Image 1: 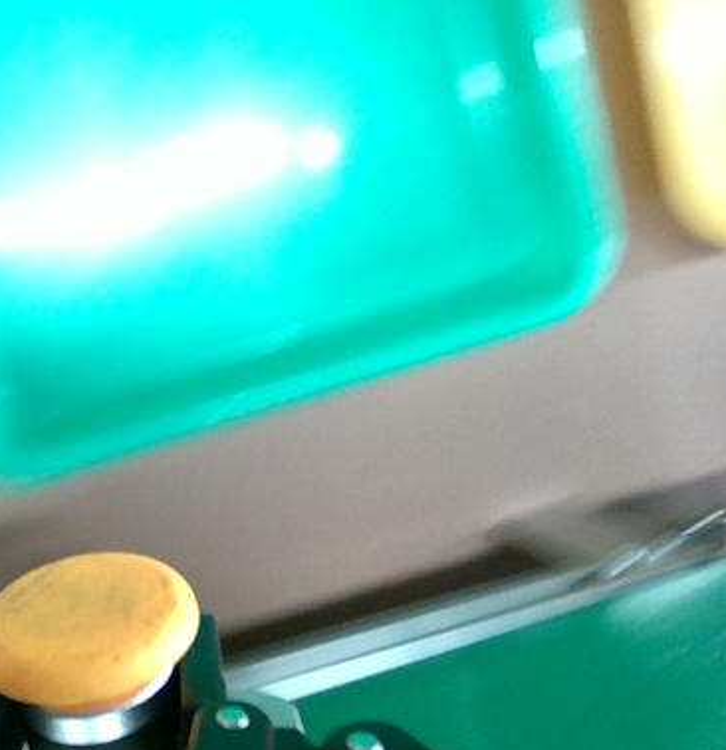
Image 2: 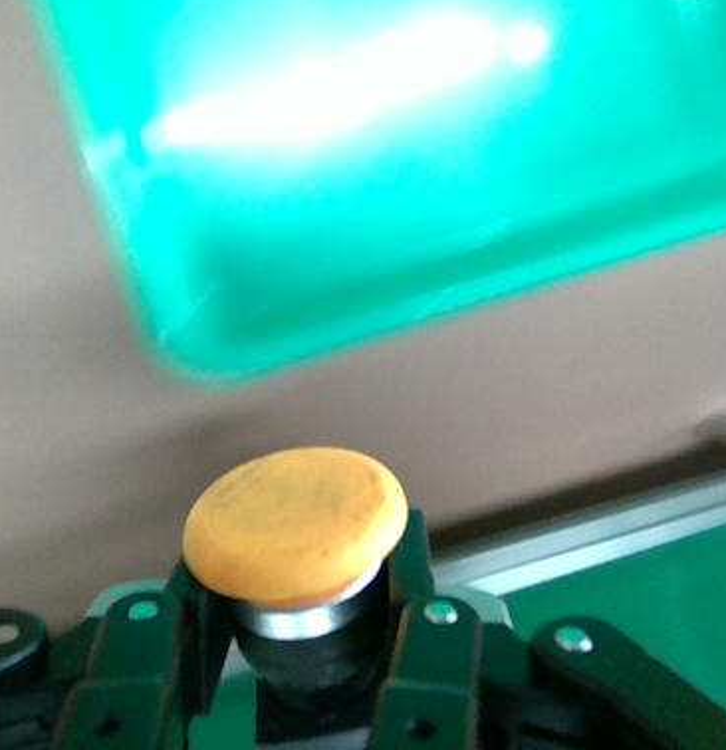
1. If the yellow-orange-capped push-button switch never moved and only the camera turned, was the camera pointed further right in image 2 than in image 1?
no
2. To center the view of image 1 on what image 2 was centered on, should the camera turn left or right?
left
